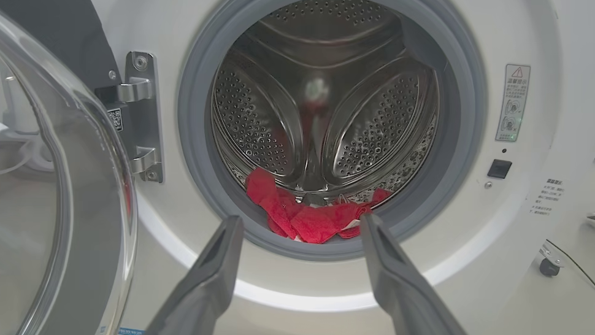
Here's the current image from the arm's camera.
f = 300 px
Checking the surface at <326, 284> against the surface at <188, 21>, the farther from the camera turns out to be the surface at <326, 284>.
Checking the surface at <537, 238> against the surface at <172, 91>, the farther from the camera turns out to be the surface at <537, 238>.
